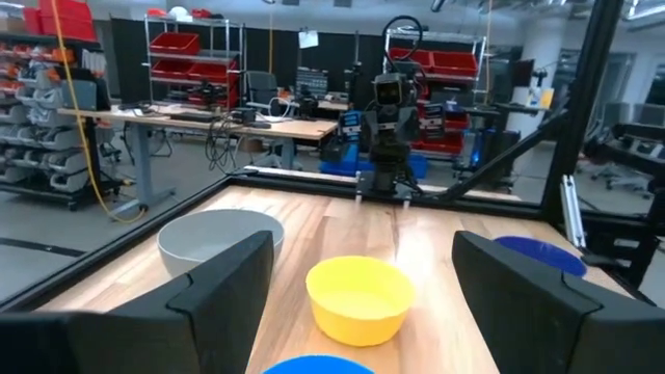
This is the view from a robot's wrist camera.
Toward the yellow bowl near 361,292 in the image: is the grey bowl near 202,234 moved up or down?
down

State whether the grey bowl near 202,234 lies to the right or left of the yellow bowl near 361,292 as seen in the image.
left

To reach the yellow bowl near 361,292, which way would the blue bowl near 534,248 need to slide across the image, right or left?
left

